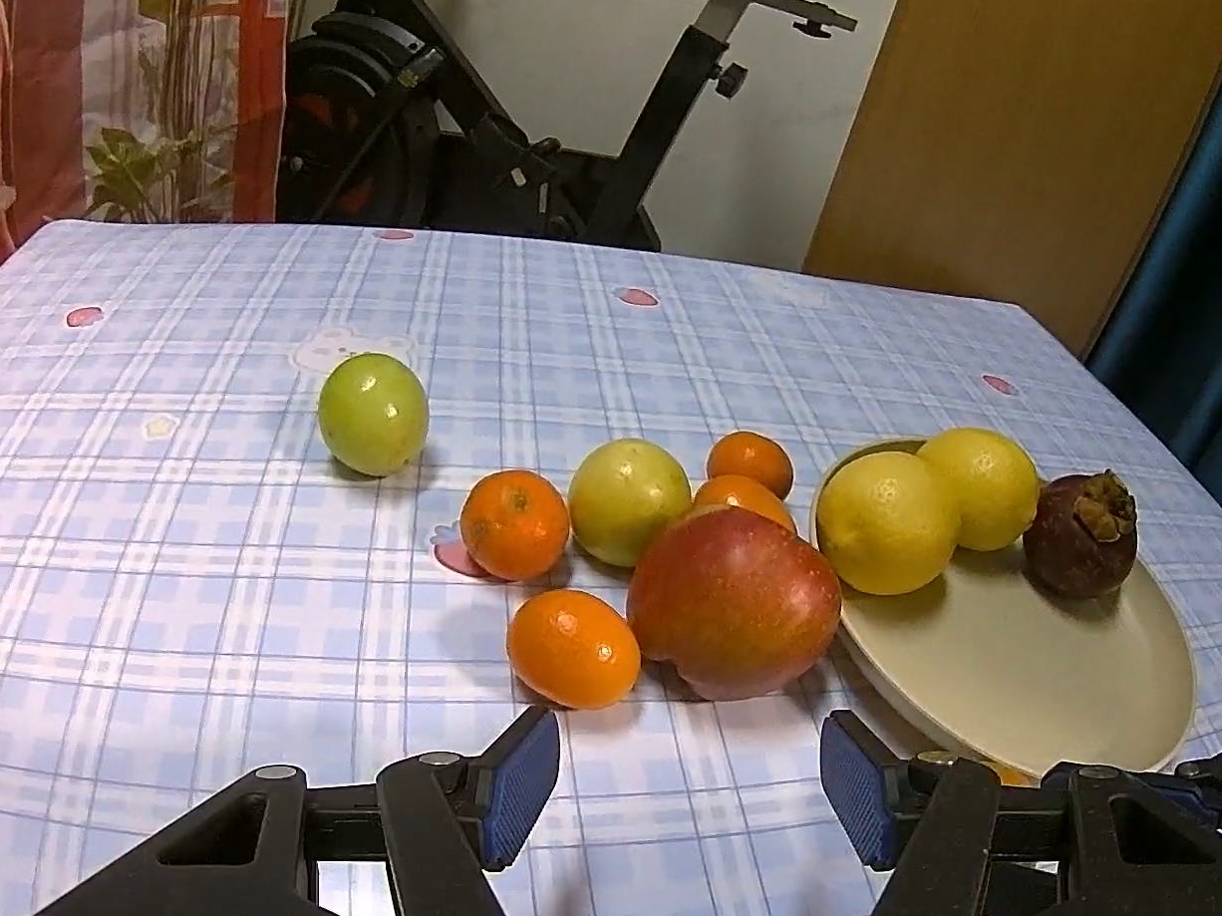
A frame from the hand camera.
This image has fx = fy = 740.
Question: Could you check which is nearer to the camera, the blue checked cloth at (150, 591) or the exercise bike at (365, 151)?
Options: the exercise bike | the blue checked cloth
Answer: the blue checked cloth

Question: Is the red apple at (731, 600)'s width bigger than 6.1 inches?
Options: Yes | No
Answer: No

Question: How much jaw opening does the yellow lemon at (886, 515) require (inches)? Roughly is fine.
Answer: 2 inches.

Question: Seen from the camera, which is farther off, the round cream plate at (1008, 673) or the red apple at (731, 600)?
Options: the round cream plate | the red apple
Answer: the round cream plate

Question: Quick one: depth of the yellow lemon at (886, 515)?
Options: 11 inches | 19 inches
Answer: 11 inches

